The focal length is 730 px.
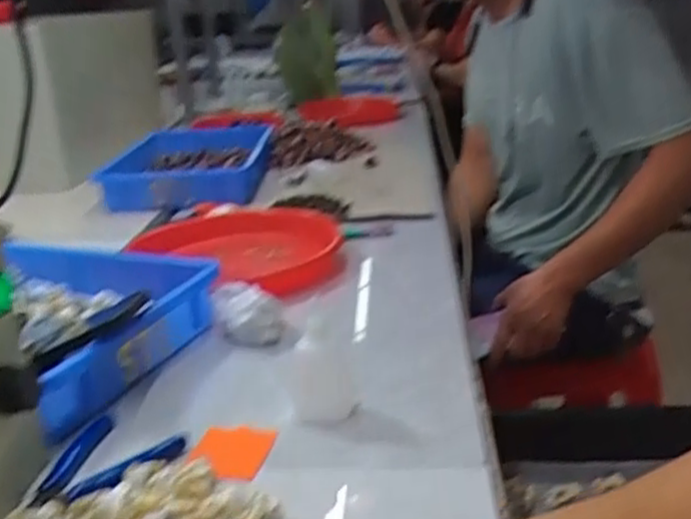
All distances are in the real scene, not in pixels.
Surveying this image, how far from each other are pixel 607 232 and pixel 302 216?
432 millimetres

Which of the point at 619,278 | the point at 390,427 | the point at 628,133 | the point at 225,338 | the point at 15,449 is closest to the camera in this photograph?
the point at 15,449

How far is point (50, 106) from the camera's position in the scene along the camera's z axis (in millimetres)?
1205

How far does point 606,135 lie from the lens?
1.03 m

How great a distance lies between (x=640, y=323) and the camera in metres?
1.20

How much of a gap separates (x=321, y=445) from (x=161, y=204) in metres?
0.77

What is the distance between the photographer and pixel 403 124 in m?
1.89

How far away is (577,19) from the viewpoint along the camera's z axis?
93.2 centimetres

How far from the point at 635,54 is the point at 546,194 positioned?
0.29m

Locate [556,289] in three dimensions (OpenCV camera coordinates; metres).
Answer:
(0.308, 0.043, 1.071)

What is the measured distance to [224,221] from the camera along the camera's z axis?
3.312 feet

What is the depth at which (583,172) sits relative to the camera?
1094mm

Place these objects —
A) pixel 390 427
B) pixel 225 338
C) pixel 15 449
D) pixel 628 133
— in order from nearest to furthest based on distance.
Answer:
1. pixel 15 449
2. pixel 390 427
3. pixel 225 338
4. pixel 628 133

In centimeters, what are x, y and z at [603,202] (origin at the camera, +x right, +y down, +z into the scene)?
(38.8, -8.5, 110.4)

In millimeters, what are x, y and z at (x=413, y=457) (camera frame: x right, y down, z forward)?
(47, 138, 513)

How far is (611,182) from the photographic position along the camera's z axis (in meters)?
1.08

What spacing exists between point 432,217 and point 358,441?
53.7cm

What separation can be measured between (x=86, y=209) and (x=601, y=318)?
84.2 cm

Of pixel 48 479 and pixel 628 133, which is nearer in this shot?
pixel 48 479

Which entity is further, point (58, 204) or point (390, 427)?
point (58, 204)

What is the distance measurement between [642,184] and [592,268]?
0.14 m

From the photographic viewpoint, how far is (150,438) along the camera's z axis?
669 millimetres

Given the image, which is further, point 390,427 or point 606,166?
point 606,166
